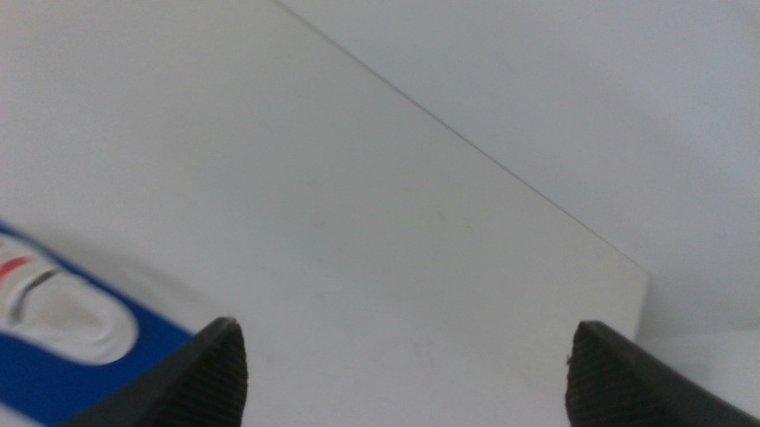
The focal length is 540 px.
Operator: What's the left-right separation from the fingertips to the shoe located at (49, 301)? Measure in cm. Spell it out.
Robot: Left by twenty-three centimetres.
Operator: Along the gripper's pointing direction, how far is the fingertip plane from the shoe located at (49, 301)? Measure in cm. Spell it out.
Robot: Twenty-two centimetres.
